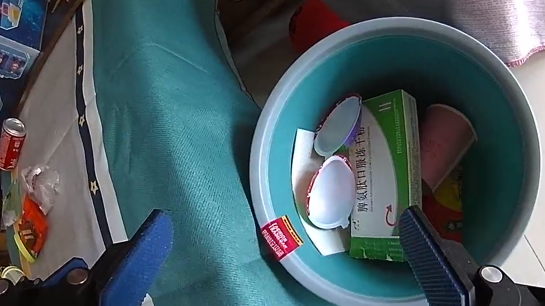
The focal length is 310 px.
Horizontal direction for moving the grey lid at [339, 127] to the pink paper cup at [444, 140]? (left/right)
right

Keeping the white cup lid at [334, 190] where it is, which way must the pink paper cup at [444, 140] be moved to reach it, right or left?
left

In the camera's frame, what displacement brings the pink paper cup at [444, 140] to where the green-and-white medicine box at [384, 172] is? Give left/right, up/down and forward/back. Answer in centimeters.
left 7.4; down 2.9; back 1.5

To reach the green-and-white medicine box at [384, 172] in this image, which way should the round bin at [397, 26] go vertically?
down

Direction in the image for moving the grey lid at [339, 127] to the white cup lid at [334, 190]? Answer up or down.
down

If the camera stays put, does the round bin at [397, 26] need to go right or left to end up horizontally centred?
left

